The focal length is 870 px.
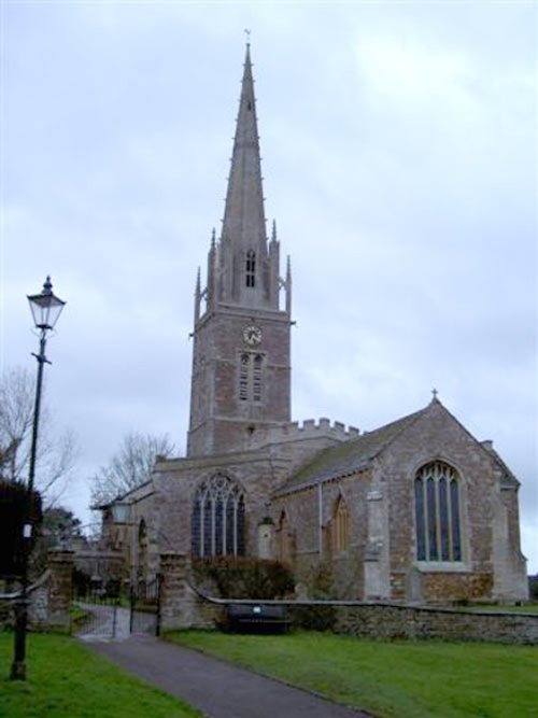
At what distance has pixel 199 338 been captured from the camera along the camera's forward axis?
58219 mm

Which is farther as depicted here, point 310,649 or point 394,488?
point 394,488

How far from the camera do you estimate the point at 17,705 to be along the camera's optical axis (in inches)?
396

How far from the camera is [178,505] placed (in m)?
39.2

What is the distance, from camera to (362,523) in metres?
31.4

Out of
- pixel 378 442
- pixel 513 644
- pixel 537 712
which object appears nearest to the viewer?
pixel 537 712

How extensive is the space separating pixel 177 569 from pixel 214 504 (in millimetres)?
18844

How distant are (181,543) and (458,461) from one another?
13.6 metres

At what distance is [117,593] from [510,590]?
18421mm

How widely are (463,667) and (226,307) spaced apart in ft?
135

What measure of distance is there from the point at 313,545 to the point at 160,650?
59.4 feet

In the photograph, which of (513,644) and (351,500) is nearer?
(513,644)

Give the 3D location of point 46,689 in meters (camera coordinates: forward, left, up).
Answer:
(11.34, 2.91, -4.32)

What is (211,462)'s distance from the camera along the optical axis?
4028 cm

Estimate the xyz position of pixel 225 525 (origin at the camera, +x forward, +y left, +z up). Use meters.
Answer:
(40.09, 2.01, -7.71)

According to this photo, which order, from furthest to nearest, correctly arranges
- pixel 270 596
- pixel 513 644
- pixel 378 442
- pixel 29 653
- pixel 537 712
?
1. pixel 378 442
2. pixel 270 596
3. pixel 513 644
4. pixel 29 653
5. pixel 537 712

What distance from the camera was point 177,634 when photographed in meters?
20.7

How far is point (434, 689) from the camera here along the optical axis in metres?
12.7

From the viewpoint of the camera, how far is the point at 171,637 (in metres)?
20.3

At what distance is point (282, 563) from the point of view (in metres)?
30.5

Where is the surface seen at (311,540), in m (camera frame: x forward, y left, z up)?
(35.75, -1.75, -7.49)

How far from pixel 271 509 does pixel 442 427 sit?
447 inches

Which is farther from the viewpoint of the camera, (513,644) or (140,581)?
(140,581)
